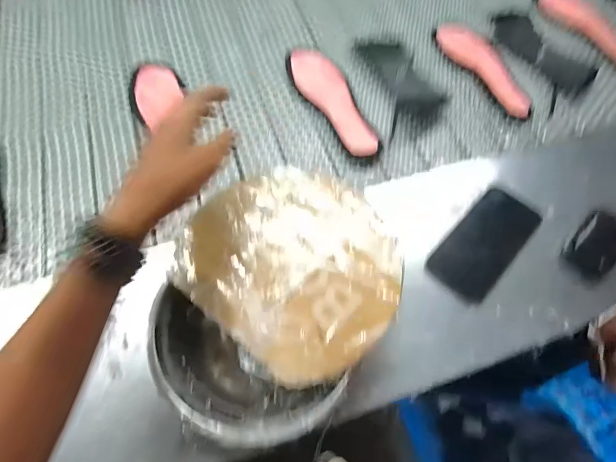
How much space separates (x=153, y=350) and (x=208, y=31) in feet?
1.839

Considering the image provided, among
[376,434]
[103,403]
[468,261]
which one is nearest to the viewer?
[103,403]

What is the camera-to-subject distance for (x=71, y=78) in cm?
58.4

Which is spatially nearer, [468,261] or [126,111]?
[468,261]

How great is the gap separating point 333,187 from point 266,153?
0.168 m

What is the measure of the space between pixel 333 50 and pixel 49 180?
49.1 cm

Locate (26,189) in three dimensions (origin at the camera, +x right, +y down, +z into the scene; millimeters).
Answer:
(-382, -56, 495)

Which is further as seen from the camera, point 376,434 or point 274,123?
point 376,434

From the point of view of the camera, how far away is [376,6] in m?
0.695

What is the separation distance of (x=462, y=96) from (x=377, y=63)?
0.150 metres

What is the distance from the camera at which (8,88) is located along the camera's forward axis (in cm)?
58.2

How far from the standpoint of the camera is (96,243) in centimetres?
24.7

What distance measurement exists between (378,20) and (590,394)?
0.655 metres

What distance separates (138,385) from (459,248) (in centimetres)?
39.5

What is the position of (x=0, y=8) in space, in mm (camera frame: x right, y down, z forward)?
(-558, -404, 663)

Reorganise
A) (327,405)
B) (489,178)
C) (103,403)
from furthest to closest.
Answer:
(489,178), (103,403), (327,405)

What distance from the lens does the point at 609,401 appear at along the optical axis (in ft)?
1.228

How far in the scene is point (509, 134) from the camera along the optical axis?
1.865ft

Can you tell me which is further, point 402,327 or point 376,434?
point 376,434

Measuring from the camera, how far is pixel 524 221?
45.8cm

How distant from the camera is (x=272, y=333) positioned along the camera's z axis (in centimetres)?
33.5

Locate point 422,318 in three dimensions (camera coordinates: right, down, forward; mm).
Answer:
(130, 99, 414)

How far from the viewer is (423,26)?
2.197ft
